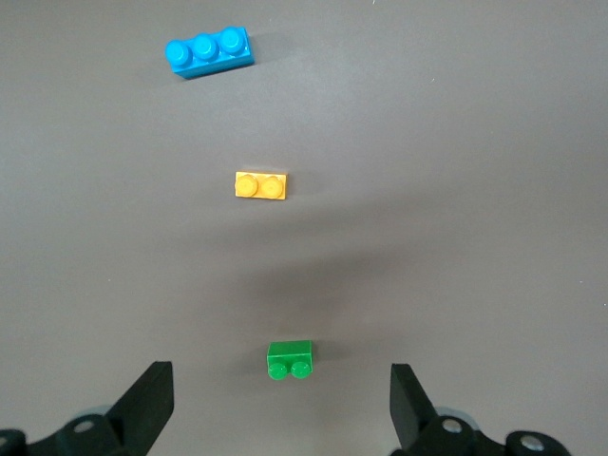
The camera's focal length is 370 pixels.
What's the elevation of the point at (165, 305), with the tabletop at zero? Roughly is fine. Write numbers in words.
Zero millimetres.

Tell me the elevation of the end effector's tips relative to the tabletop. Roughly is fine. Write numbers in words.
Three hundred fifty-three millimetres.

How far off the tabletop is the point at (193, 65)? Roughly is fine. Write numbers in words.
Thirty-eight millimetres.

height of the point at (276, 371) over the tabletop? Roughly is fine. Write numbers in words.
Fifty-two millimetres.

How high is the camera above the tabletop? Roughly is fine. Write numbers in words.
Four hundred ninety-seven millimetres.

